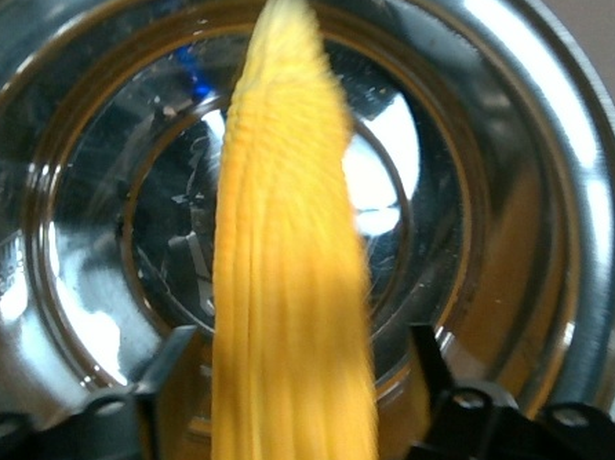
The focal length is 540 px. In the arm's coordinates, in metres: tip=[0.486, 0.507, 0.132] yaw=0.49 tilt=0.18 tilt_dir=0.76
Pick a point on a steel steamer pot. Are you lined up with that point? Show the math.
Steel steamer pot: pixel (62, 102)
Where the gripper would land: (304, 346)
Error right in the picture ≈ -0.080 m
Error up in the picture ≈ 0.077 m
Picture right, in the arm's axes = (cos(yaw), sin(yaw)) = (cos(0.49), sin(0.49)) = (0.882, 0.471)
Picture up, in the arm's axes = (-sin(yaw), cos(yaw)) = (-0.471, 0.882)
Move = error right · picture right + error up · picture up = -0.080 · (0.882, 0.471) + 0.077 · (-0.471, 0.882) = (-0.107, 0.030) m
Target = tip + move = (0.486, 0.507) + (-0.107, 0.030) = (0.379, 0.537) m
Length of the move = √((-0.107)² + 0.030²) = 0.111 m
Lined up (within 0.02 m)? 0.111 ≥ 0.02, so no
